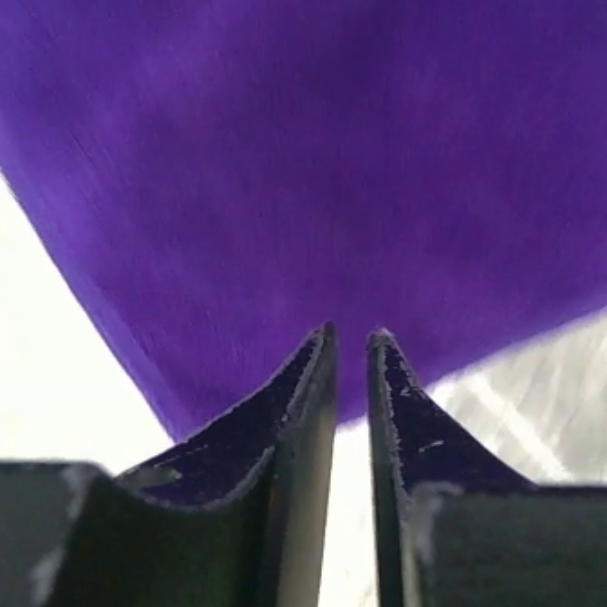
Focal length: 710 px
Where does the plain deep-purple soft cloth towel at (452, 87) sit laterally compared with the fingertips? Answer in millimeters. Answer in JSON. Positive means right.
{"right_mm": 21}
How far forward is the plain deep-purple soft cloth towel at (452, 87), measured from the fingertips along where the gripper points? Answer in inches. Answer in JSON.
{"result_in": 2}
